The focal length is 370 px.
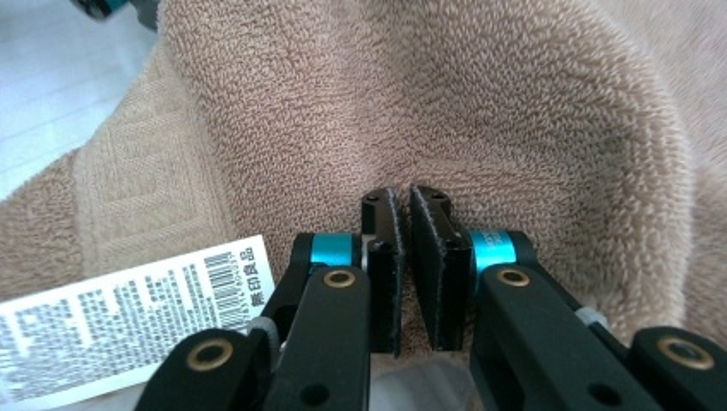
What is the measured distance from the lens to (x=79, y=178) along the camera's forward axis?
0.476 feet

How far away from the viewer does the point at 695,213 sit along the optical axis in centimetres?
14.1

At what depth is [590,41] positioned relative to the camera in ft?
0.288

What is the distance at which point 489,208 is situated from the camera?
0.337 ft

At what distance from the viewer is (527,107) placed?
97 mm

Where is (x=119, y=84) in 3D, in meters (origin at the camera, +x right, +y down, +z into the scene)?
(-0.124, -0.062, 0.188)

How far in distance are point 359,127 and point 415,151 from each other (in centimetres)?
2.2

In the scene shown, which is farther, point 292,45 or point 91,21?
point 91,21

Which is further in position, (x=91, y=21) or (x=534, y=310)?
(x=91, y=21)

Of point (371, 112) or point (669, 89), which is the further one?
point (669, 89)

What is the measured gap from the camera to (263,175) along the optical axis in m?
0.125

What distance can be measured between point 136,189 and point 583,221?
150 mm

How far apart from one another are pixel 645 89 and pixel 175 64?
143 millimetres

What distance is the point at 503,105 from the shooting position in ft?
0.326

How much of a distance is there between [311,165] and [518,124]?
0.065 meters

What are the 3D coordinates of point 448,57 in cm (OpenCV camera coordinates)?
(2.5, -4.3, 10.7)

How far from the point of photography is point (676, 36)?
0.182 metres

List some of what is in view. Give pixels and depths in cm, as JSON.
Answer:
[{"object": "label", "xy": [127, 329], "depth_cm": 12.7}]
